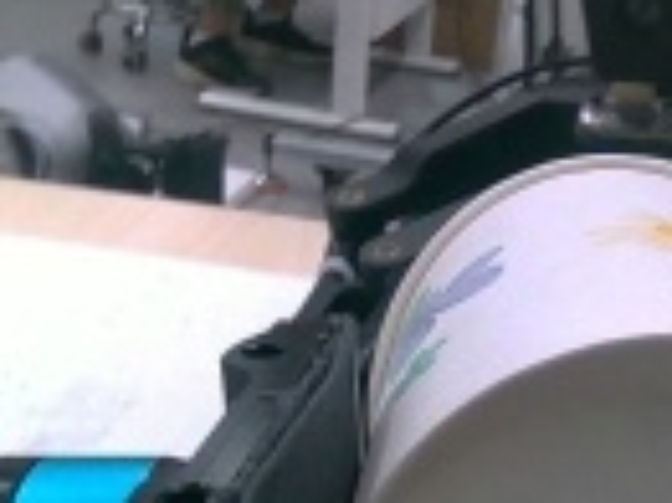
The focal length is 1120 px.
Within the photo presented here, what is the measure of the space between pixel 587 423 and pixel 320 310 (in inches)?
4.61

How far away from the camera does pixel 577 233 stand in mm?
111

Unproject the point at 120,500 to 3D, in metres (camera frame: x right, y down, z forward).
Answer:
(-0.016, 0.019, 0.086)

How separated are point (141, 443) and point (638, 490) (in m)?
0.33

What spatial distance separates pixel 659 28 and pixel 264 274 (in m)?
0.34

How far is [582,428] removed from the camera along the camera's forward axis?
77 millimetres

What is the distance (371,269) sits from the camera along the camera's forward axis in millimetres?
192

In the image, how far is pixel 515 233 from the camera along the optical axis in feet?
0.41

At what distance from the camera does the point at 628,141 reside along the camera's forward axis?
0.21 meters

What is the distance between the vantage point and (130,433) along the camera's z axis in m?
0.40

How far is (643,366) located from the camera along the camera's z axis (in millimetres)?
76

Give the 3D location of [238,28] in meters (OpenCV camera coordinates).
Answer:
(-0.236, -0.584, 3.166)

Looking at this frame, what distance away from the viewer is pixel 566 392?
0.08 meters

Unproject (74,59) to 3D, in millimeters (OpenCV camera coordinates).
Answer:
(-664, -496, 3218)

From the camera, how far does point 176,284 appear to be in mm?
507
